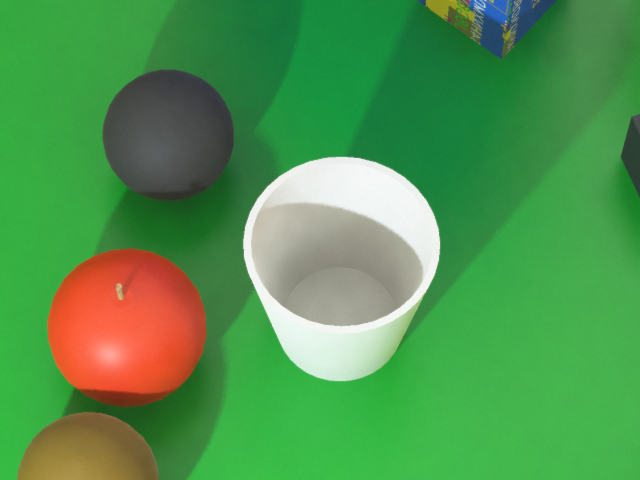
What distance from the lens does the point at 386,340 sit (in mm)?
834

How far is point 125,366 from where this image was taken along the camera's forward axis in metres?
0.827

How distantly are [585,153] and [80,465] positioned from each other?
0.902ft

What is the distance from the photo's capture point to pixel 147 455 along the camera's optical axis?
2.690 ft

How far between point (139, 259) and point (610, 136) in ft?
0.747

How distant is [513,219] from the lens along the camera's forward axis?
912mm

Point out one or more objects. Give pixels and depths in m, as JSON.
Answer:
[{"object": "ball", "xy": [168, 135], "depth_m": 0.869}]

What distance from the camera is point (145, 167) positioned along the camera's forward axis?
875mm

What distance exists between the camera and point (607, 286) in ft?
2.945

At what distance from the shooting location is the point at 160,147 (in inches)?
34.26

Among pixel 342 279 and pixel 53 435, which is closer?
pixel 53 435

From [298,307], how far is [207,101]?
0.096m

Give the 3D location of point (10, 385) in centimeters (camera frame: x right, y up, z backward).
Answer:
(-13.0, -6.1, -87.7)

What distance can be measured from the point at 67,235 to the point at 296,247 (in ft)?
0.349

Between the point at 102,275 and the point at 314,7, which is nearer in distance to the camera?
the point at 102,275

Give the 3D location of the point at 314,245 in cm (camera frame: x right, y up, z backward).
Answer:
(-0.2, -0.2, -88.0)

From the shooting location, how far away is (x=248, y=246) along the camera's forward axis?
82.1 centimetres

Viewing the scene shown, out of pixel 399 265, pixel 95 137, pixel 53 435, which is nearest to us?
pixel 53 435
